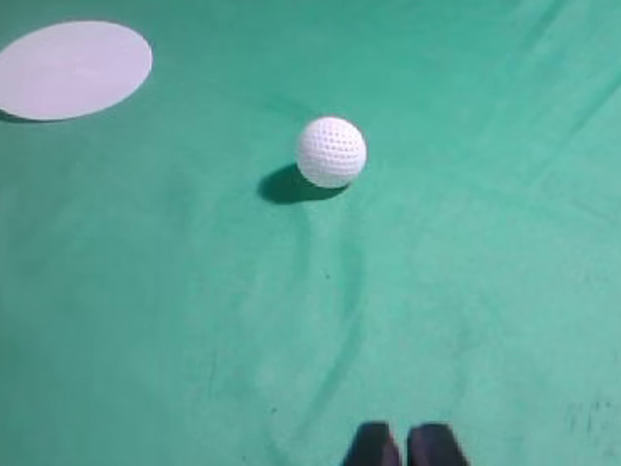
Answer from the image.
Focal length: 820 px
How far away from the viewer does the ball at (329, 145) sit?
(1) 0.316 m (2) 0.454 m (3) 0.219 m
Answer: 2
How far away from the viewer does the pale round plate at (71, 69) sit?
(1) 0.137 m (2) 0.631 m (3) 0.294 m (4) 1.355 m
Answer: 2
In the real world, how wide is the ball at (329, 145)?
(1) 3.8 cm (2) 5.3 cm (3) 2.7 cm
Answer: 1
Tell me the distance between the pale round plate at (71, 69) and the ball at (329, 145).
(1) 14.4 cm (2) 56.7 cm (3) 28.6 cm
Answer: 3
